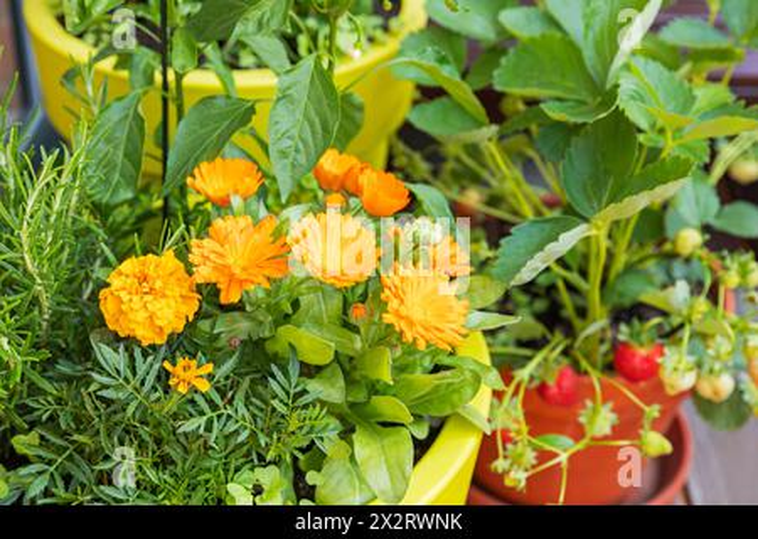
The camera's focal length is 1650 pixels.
The real width of the green leaf at (302, 122) is roughly 0.04 m.
The estimated width of the red ripe strawberry at (637, 361) is 0.04 m.
Along its longest axis, the green leaf at (302, 122) measures 0.09 m.
The distance between the camera and the red ripe strawberry at (637, 361) comes out to 1.24 m.
Of the green leaf at (302, 122) and the plant stem at (597, 285), the one sitting further away is the plant stem.
